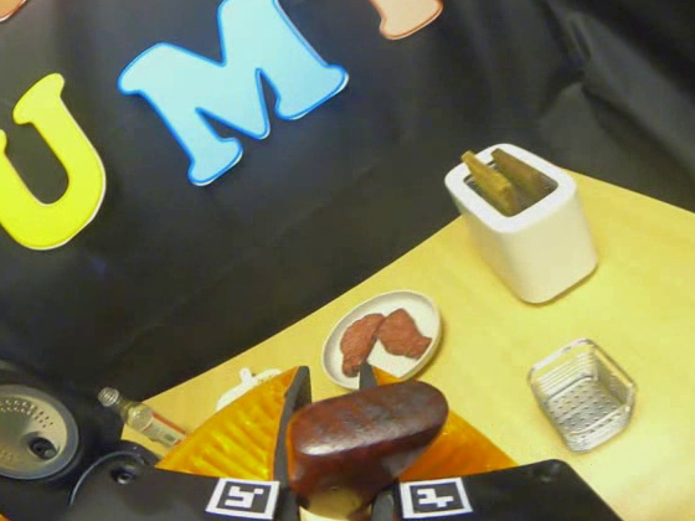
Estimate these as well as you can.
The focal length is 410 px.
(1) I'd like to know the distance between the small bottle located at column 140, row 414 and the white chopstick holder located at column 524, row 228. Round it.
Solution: Looks like 63 centimetres.
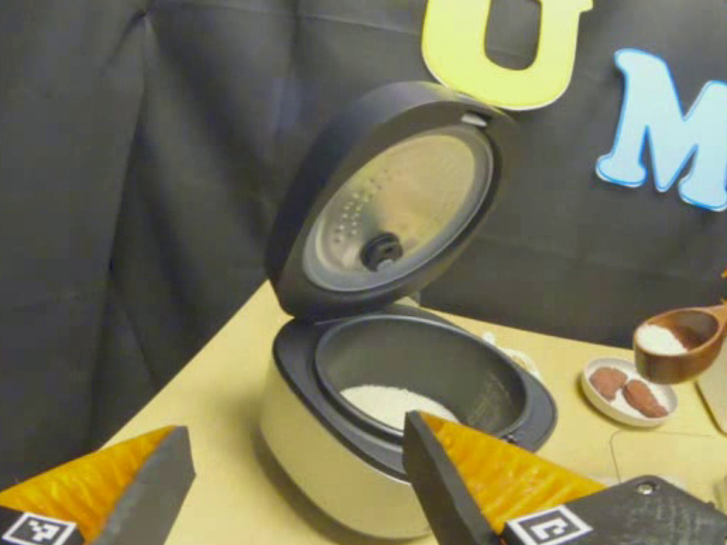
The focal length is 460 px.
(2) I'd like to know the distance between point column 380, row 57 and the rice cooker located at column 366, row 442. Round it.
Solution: Looks like 76 centimetres.
